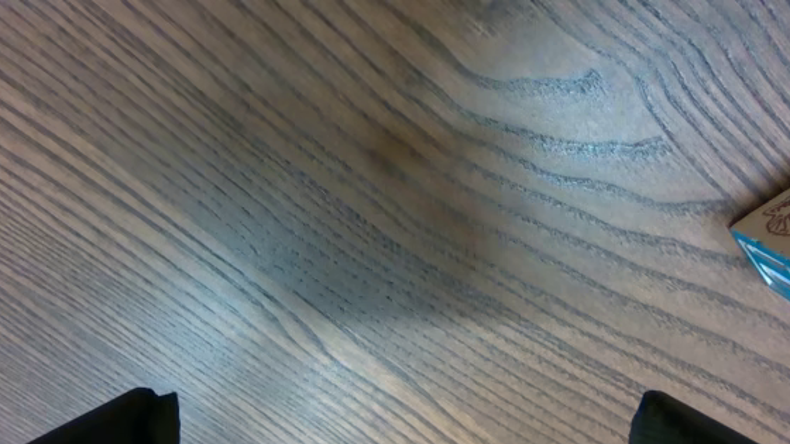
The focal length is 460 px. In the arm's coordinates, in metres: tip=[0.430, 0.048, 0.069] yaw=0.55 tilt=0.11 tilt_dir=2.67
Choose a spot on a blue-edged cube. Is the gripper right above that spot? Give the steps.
Blue-edged cube: pixel (785, 234)
Going straight down, the gripper lands at: (395, 275)
Offset right in the picture ≈ 0.111 m
Offset up in the picture ≈ 0.027 m
Picture right, in the arm's axes = (cos(yaw), sin(yaw)) = (cos(0.55), sin(0.55)) = (0.853, 0.523)
Picture up, in the arm's axes = (-sin(yaw), cos(yaw)) = (-0.523, 0.853)
Move = offset right × picture right + offset up × picture up = 0.111 × (0.853, 0.523) + 0.027 × (-0.523, 0.853) = (0.081, 0.081) m
Goal = tip + move = (0.430, 0.048) + (0.081, 0.081) = (0.511, 0.129) m
Distance to move = √(0.081² + 0.081²) = 0.115 m
Lined up (within 0.02 m)? 0.115 ≥ 0.02, so no
